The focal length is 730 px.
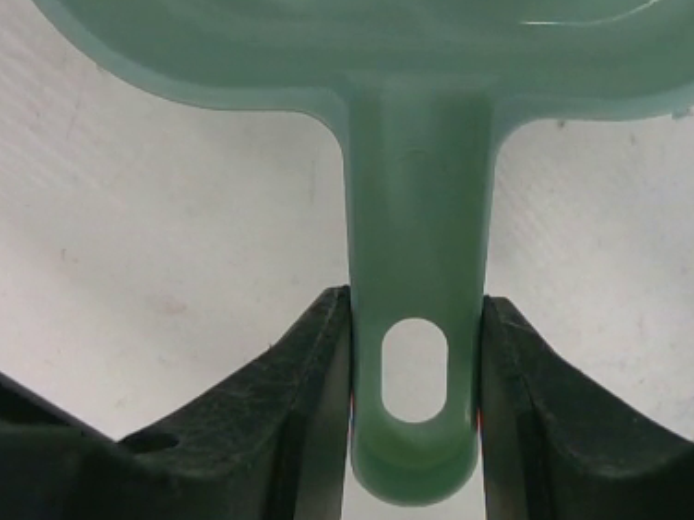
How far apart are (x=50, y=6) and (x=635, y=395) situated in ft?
0.698

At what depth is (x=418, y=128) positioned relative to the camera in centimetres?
12.1

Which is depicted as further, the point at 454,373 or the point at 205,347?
the point at 205,347

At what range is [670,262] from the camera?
0.675 ft

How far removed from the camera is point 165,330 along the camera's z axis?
0.237 meters

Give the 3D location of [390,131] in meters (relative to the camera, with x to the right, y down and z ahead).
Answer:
(0.007, -0.022, 0.122)

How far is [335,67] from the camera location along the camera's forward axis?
0.127 m

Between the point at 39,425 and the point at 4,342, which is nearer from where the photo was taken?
the point at 4,342

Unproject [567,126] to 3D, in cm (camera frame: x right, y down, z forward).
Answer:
(5.6, -3.4, 17.9)

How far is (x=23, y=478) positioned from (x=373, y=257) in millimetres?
97

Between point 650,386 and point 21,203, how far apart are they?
20.4cm

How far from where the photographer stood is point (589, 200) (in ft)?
0.634

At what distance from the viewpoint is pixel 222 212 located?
20.5 cm

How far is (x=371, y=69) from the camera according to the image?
0.408ft

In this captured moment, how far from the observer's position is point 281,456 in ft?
0.241

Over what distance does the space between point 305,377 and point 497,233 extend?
0.381 feet

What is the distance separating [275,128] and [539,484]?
13.9 centimetres

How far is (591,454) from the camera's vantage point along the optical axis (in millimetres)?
68

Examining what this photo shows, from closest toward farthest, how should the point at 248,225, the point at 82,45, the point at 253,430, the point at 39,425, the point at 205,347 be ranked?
the point at 253,430
the point at 82,45
the point at 248,225
the point at 205,347
the point at 39,425

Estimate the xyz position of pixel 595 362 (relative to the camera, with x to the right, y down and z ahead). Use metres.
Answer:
(0.082, 0.034, 0.235)

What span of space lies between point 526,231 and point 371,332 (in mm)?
84

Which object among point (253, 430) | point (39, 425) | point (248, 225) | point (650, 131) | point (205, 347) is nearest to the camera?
point (253, 430)

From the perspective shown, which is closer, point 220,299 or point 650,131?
point 650,131
